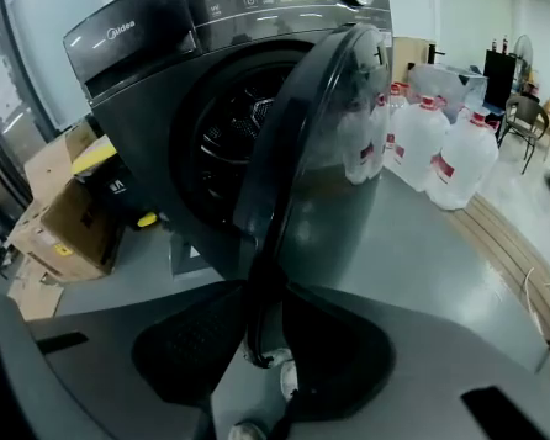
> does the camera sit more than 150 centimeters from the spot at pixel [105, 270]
No.
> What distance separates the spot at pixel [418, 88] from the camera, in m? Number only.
0.995
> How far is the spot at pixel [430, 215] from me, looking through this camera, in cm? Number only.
74.7
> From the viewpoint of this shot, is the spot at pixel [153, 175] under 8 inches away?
No.
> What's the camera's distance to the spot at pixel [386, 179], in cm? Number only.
90.7
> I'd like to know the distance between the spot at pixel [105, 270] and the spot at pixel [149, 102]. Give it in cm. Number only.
102.6
